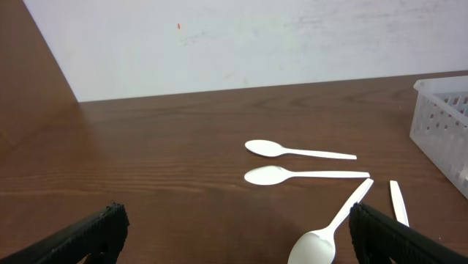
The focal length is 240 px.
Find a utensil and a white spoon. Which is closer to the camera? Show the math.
Utensil: at (268, 175), depth ≈ 34.2 cm
White spoon: at (314, 250), depth ≈ 24.0 cm
Depths: 24.0 < 34.2
Answer: white spoon
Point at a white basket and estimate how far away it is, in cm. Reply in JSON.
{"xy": [439, 127], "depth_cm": 29.6}
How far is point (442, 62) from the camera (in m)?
0.53
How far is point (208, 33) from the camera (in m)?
0.54
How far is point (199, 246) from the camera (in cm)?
26.4
